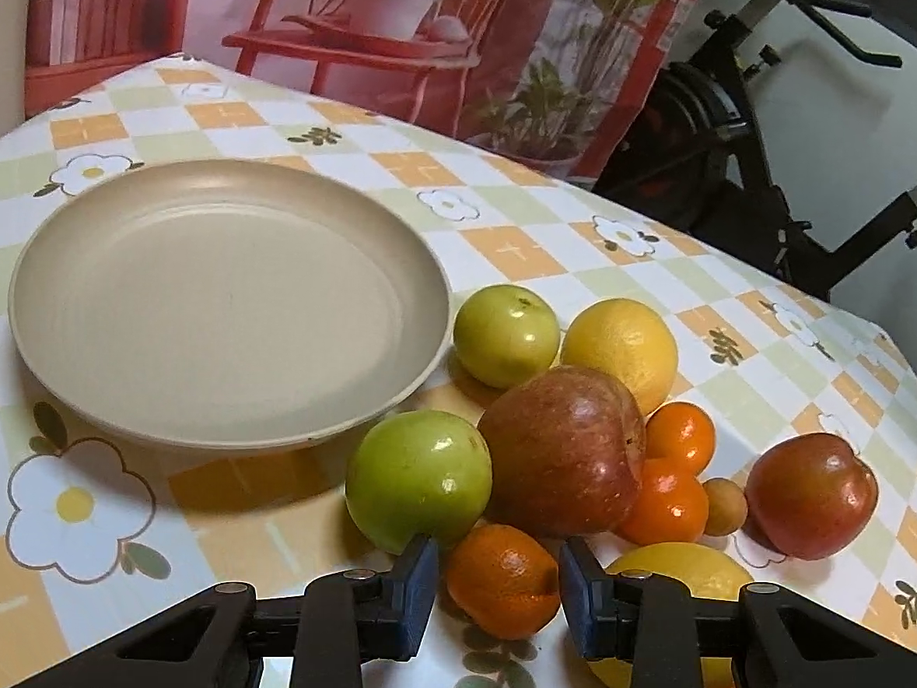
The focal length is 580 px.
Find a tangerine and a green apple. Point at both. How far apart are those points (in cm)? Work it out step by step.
Tangerine: pixel (504, 575), depth ≈ 16.6 cm
Green apple: pixel (420, 486), depth ≈ 17.0 cm
Offset across the image ≈ 3.6 cm
Depth offset = 17.0 − 16.6 = 0.4 cm
Total distance = √(offset across the image² + depth offset²) = √(3.6² + 0.4²) = 3.6 cm
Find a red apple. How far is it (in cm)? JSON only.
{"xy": [562, 449], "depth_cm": 18.5}
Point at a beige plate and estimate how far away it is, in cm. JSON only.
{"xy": [228, 297], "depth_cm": 23.8}
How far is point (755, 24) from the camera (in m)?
1.036
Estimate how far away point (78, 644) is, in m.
0.129
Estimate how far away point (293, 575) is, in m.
0.175
